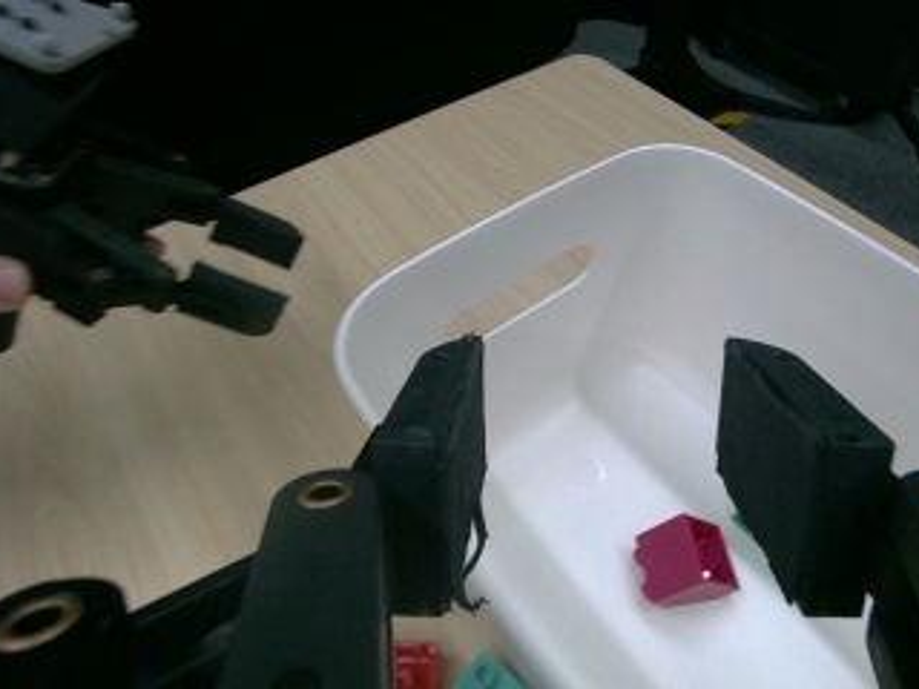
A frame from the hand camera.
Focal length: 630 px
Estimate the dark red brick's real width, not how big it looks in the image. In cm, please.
3.8 cm
